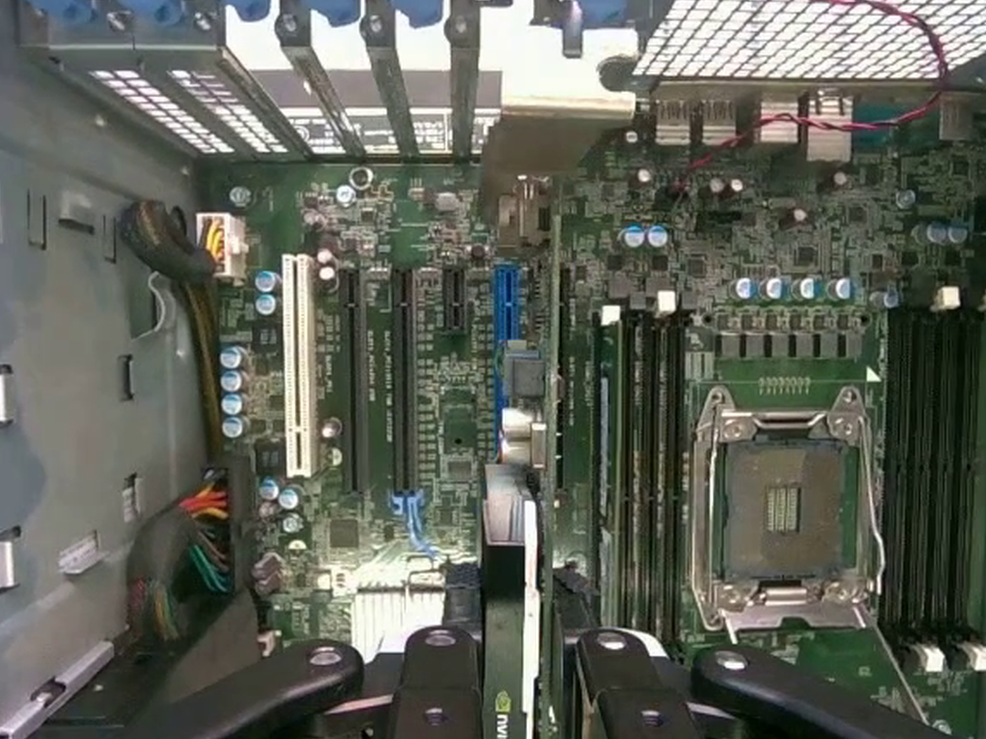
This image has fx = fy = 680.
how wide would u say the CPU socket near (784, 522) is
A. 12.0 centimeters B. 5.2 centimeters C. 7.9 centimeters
C. 7.9 centimeters
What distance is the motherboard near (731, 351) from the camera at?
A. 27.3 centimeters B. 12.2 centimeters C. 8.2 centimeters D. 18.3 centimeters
A. 27.3 centimeters
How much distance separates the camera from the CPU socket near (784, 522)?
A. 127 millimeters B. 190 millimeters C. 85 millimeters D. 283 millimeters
D. 283 millimeters
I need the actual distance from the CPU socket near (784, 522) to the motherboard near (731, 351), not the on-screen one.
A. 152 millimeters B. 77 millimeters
B. 77 millimeters
